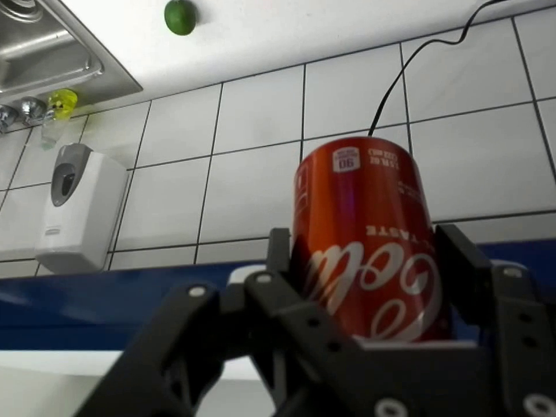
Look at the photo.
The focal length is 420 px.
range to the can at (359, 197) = 15 cm
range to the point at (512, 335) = 9 cm
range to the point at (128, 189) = 95 cm
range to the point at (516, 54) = 74 cm
